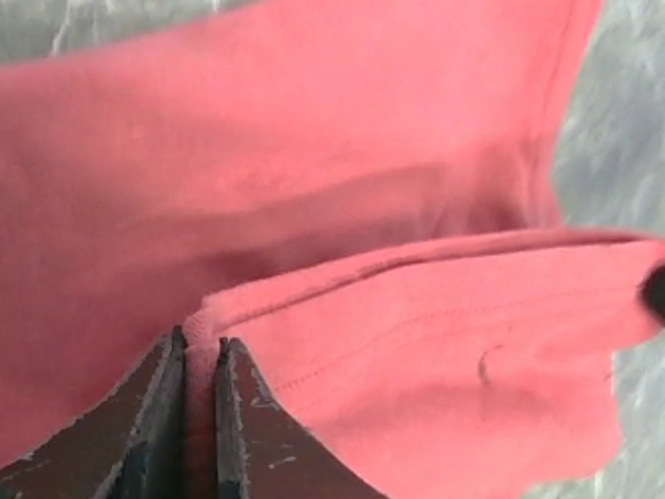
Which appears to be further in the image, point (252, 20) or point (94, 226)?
point (252, 20)

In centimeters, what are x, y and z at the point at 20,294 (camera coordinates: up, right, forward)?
(-1.0, -6.6, 16.0)

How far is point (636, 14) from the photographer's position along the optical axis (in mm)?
369

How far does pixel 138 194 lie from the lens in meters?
0.174

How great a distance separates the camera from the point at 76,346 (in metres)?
0.172

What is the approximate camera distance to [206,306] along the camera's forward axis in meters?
0.159

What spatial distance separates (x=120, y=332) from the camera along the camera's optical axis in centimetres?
17.9

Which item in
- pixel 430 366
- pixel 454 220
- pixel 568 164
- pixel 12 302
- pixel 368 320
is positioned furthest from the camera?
pixel 568 164

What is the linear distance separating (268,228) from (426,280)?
42mm

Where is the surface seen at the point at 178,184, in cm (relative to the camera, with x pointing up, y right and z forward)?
(1.5, -3.6, 18.0)

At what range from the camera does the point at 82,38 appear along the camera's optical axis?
177 mm

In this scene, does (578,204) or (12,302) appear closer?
(12,302)

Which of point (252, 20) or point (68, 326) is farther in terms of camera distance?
point (252, 20)

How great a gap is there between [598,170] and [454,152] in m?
0.131

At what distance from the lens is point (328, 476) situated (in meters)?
0.083

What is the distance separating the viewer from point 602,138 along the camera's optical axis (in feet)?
1.173

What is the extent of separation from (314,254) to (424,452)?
0.061 meters

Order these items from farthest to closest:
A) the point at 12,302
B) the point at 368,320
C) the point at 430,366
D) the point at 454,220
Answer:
the point at 454,220 → the point at 430,366 → the point at 368,320 → the point at 12,302

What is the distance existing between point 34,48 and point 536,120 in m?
0.174

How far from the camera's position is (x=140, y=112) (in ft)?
0.552

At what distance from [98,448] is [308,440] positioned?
0.025m

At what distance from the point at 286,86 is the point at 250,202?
3.0 centimetres

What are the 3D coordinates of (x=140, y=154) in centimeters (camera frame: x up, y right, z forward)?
(2.1, -4.3, 17.1)
